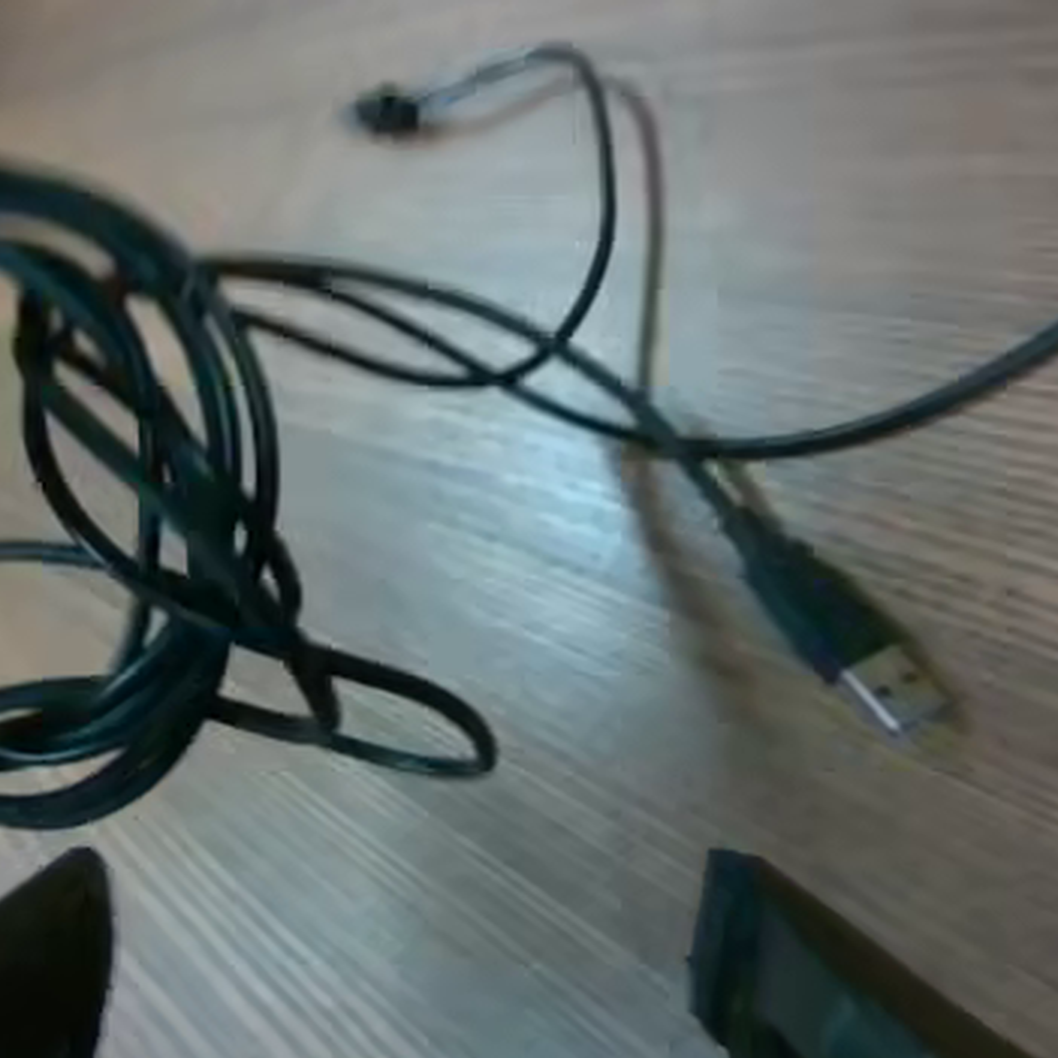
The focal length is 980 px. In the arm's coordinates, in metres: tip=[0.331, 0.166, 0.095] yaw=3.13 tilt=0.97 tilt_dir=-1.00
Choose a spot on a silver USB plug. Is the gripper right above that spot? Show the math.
Silver USB plug: at (875, 670)
Spot straight below the gripper: (794, 893)
Error right in the image ≈ 0.019 m
Error up in the image ≈ 0.038 m
Image right, in the arm's axes = (cos(yaw), sin(yaw)) = (cos(3.13), sin(3.13)) = (-1.000, 0.012)
Image up, in the arm's axes = (-sin(yaw), cos(yaw)) = (-0.012, -1.000)
Move = error right * image right + error up * image up = 0.019 * (-1.000, 0.012) + 0.038 * (-0.012, -1.000) = (-0.019, -0.038) m
Goal = tip + move = (0.331, 0.166) + (-0.019, -0.038) = (0.312, 0.128) m
Distance to move = sqrt((-0.019)^2 + (-0.038)^2) = 0.042 m
Lined up (within 0.02 m)? 0.042 >= 0.02, so no
